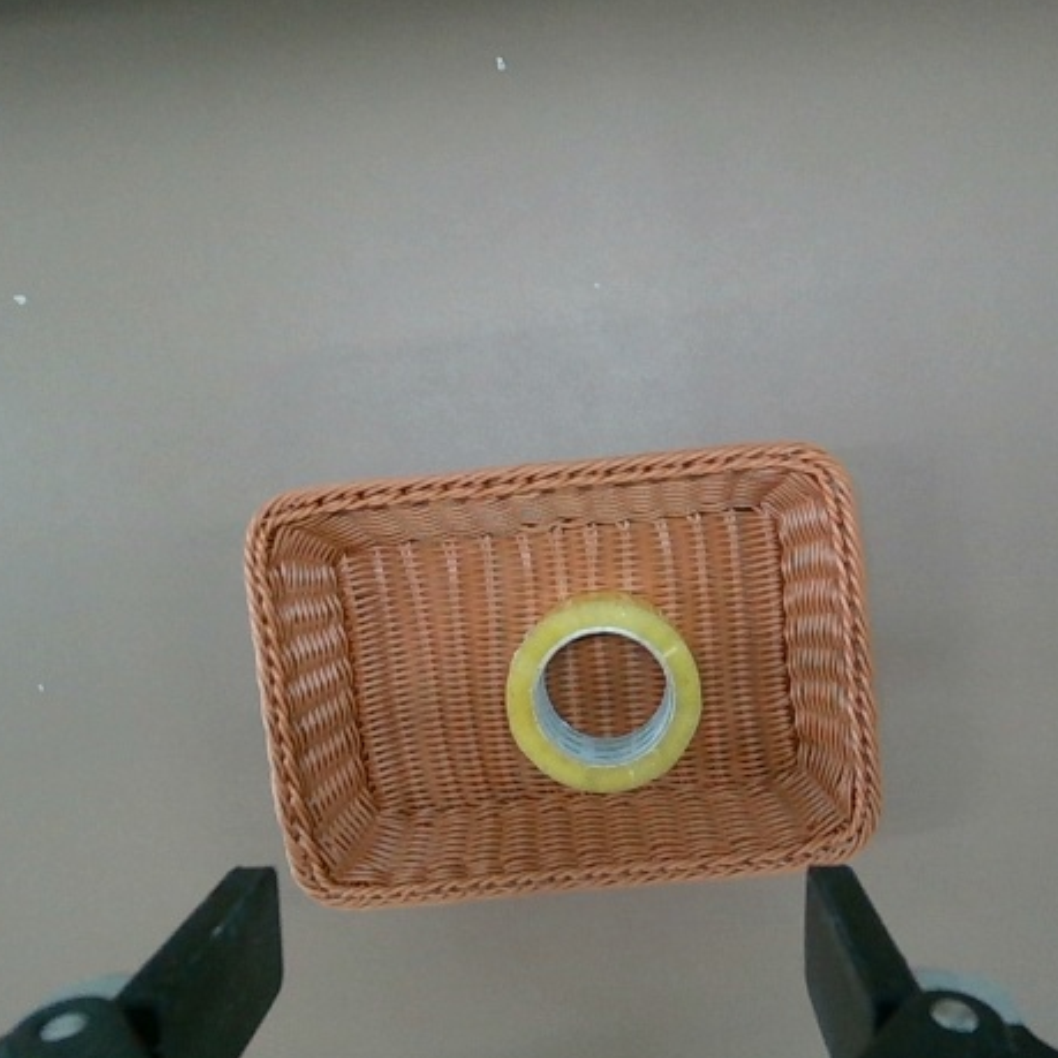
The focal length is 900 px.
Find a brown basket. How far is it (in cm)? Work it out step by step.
Pixel: (397, 595)
Endpoints: (263, 704), (866, 648)
Apparent span = √((866 − 263)² + (704 − 648)²) = 606 px
Real span ≈ 34.3 cm
Distance = focal length × real span / apparent span = 900 × 34.3 / 606 = 50.9 cm
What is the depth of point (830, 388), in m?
0.556
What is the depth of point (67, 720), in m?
0.573
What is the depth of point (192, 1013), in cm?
11.8
